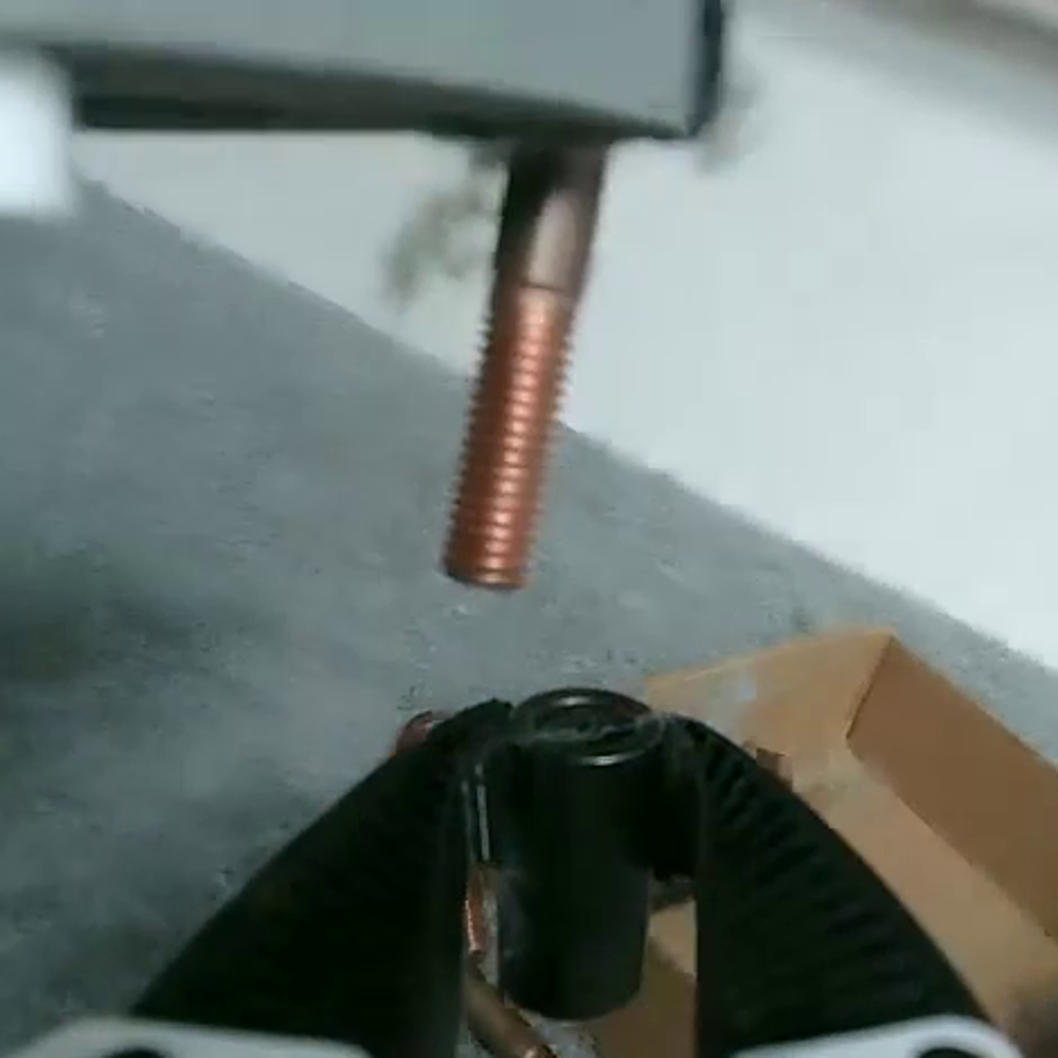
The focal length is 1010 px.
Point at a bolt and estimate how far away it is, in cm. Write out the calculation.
Pixel: (512, 381)
Edge pixels: (486, 585), (560, 155)
Size in pixels = sqrt((560 - 486)**2 + (585 - 155)**2) = 436 px
Physical size ~ 4.6 cm
Depth = focal length * physical size / size in pixels = 1010 * 4.6 / 436 = 10.7 cm
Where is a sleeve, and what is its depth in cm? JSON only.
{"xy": [568, 867], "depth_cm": 11.4}
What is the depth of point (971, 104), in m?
0.43
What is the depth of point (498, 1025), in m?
0.23
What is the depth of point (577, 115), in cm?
10.2
